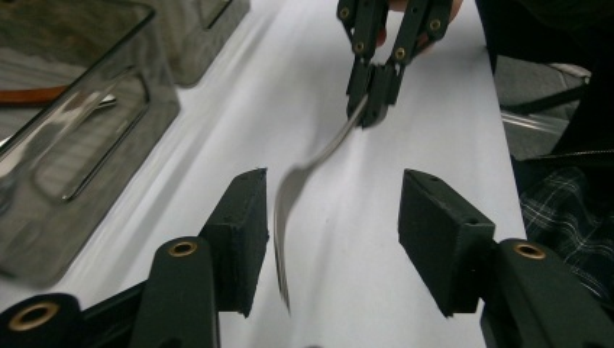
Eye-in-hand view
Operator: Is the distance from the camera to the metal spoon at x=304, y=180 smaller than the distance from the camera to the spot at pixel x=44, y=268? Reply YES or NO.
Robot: NO
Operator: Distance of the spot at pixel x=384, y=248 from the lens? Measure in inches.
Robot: 7.7in
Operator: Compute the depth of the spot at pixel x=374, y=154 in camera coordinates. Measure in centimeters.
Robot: 23.9cm
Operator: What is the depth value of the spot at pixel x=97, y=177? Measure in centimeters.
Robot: 17.3cm
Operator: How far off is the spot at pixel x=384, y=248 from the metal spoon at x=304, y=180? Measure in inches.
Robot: 2.7in
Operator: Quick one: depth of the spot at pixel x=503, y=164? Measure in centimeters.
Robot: 24.5cm
